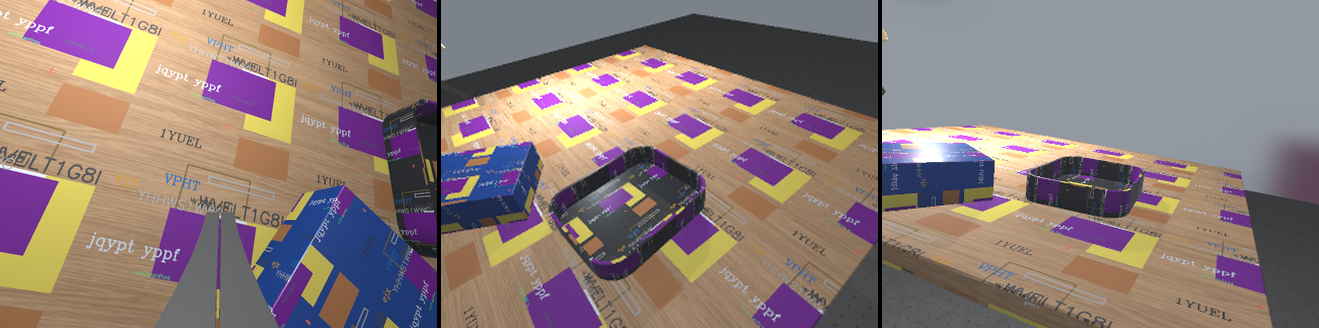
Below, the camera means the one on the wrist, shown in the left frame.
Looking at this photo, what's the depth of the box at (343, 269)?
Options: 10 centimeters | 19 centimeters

19 centimeters

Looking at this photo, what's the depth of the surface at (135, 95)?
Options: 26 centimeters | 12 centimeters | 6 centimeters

26 centimeters

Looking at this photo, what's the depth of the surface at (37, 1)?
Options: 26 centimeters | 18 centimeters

26 centimeters

